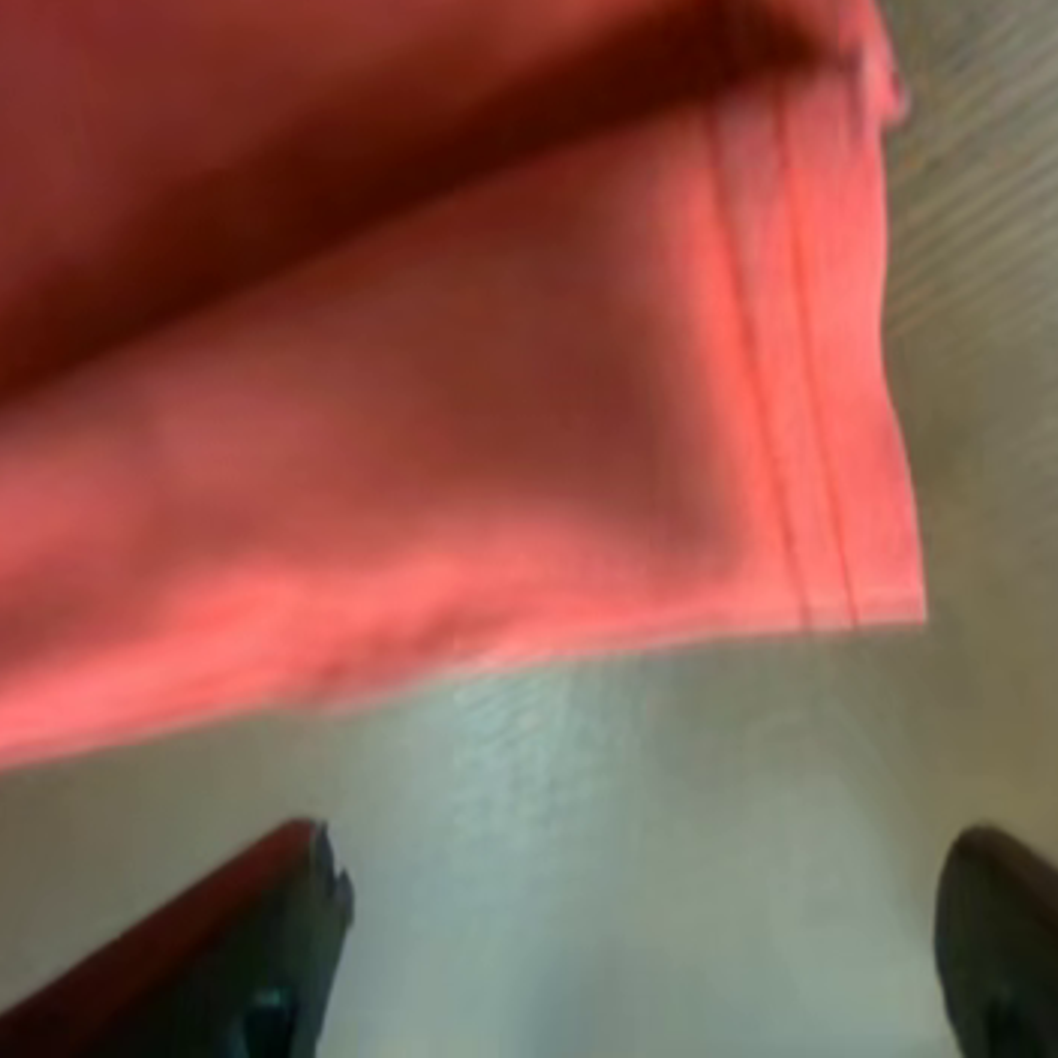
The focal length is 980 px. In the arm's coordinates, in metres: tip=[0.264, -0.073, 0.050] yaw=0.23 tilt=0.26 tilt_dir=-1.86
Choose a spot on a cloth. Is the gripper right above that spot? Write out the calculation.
Cloth: at (281, 311)
Going straight down, the gripper lands at: (695, 501)
Error right in the picture ~ -0.059 m
Error up in the picture ~ 0.026 m
Picture right, in the arm's axes = (cos(yaw), sin(yaw)) = (cos(0.23), sin(0.23)) = (0.974, 0.228)
Picture up, in the arm's axes = (-sin(yaw), cos(yaw)) = (-0.228, 0.974)
Move = error right * picture right + error up * picture up = -0.059 * (0.974, 0.228) + 0.026 * (-0.228, 0.974) = (-0.063, 0.012) m
New position = tip + move = (0.264, -0.073) + (-0.063, 0.012) = (0.201, -0.061) m
Distance to move = sqrt((-0.063)**2 + 0.012**2) = 0.064 m
Lined up (within 0.02 m)? 0.064 >= 0.02, so no
